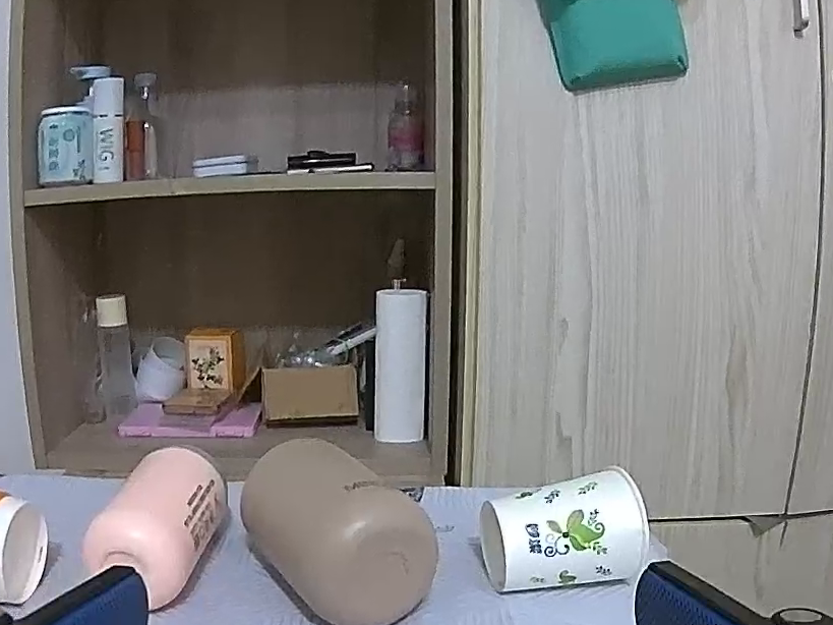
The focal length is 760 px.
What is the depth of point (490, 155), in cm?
70.0
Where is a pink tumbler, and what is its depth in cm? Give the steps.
Location: (169, 511)
Edge pixels: (116, 496), (205, 549)
Apparent span = sqrt((205 - 116)^2 + (549 - 496)^2) = 104 px
Physical span ≈ 5.7 cm
Depth = focal length * physical span / apparent span = 760 * 5.7 / 104 = 41.7 cm
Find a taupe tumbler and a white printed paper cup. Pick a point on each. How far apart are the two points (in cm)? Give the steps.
Taupe tumbler: at (355, 548), depth ≈ 35.5 cm
White printed paper cup: at (581, 529), depth ≈ 39.6 cm
Difference in the image plane ≈ 12.0 cm
Depth difference = 39.6 - 35.5 = 4.1 cm
Distance = sqrt(difference in the image plane^2 + depth difference^2) = sqrt(12.0^2 + 4.1^2) = 12.7 cm
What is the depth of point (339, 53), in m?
0.982
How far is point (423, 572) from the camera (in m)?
0.375
